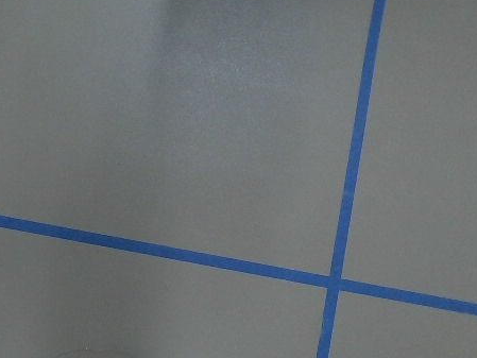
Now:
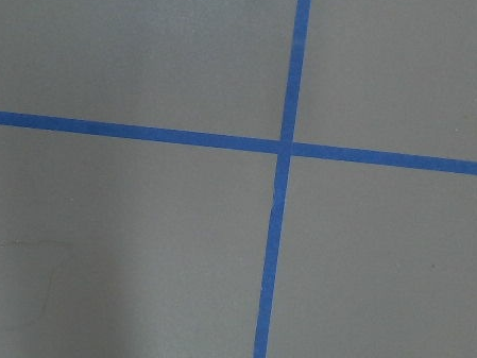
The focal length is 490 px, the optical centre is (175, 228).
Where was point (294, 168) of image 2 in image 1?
[342, 302]
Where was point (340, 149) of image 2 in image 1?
[383, 288]
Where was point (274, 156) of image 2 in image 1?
[324, 290]
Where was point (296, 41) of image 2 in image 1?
[347, 193]
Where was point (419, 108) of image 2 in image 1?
[452, 258]
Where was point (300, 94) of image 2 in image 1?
[348, 237]
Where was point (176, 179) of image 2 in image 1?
[236, 303]
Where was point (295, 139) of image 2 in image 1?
[344, 276]
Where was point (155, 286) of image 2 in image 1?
out of view
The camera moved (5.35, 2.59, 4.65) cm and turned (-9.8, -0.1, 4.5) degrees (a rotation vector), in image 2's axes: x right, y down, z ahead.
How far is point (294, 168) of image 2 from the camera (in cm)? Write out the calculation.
In image 1: (342, 302)
Lens distortion: small
With the camera's turn undone = (342, 302) rotated by (9.8, 0.1, -4.5) degrees = (343, 205)
Shift in x = 343 - 294 = 49 px
Pixels from centre = 343 - 175 = 168 px
Depth = (focal length · move right - pixels from centre · move ahead) / shift = (490 · 5.35 - 168 · 4.65) / 49 = (2621.5 - 781.2) / 49 = 1840.3 / 49 = 37.6 cm
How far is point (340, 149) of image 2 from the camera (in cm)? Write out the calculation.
In image 1: (383, 288)
Lens distortion: small
With the camera's turn undone = (383, 288) rotated by (9.8, 0.1, -4.5) degrees = (384, 187)
Shift in x = 384 - 340 = 44 px
Pixels from centre = 384 - 175 = 209 px
Depth = (focal length · move right - pixels from centre · move ahead) / shift = (490 · 5.35 - 209 · 4.65) / 44 = (2621.5 - 971.85) / 44 = 1649.65 / 44 = 37.5 cm
